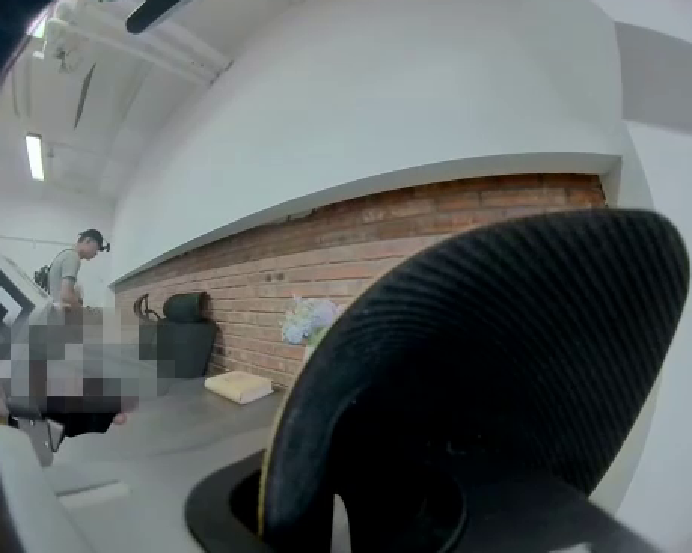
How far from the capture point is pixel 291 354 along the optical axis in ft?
2.687

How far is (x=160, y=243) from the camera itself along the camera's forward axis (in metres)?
1.373

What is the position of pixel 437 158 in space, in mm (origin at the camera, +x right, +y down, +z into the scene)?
(220, -286, 509)

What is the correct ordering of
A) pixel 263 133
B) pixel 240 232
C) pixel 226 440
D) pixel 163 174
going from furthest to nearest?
pixel 163 174
pixel 240 232
pixel 263 133
pixel 226 440

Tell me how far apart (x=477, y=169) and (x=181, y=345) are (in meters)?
1.452

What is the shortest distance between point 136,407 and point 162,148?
244.6 centimetres

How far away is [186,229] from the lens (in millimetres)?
1134

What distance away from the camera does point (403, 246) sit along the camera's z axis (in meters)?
0.670

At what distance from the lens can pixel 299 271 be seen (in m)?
0.850

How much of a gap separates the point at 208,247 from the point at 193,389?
2.727ft

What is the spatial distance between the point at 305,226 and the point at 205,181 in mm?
715

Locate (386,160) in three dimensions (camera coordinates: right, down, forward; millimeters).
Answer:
(107, -307, 575)

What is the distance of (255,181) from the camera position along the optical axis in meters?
0.840

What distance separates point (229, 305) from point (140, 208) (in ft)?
6.585

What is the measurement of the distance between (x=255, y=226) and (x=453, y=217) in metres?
0.827

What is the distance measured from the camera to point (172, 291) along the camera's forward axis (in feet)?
4.789

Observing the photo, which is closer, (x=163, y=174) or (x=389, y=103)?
(x=389, y=103)

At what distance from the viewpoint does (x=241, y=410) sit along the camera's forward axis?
58.1 centimetres

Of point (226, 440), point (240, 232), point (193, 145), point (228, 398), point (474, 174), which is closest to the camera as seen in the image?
point (226, 440)

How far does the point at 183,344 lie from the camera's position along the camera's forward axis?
101.1cm

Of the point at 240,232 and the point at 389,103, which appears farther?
the point at 240,232

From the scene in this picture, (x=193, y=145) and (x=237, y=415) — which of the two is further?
(x=193, y=145)

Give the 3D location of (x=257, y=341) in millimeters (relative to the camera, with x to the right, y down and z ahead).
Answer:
(-392, 279, 922)
